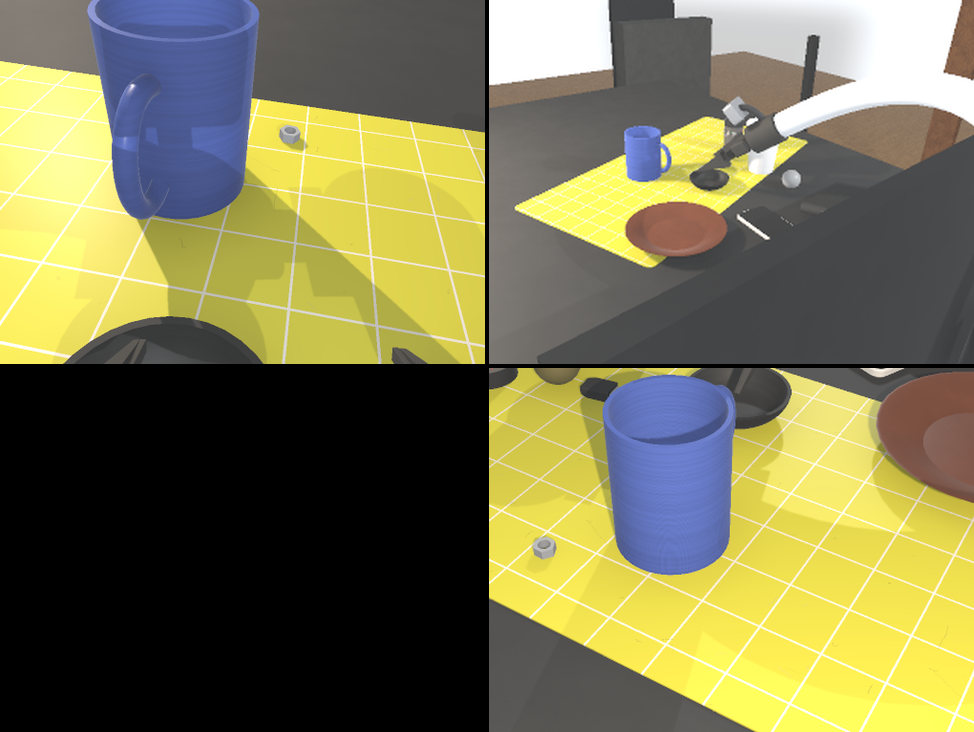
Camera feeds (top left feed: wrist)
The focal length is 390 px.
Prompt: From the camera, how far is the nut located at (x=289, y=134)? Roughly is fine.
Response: approximately 28 cm

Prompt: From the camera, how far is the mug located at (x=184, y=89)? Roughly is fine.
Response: approximately 17 cm

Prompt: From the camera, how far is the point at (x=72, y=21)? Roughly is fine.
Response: approximately 42 cm

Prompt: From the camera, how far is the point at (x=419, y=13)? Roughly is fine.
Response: approximately 52 cm

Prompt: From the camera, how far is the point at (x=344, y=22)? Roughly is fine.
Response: approximately 47 cm

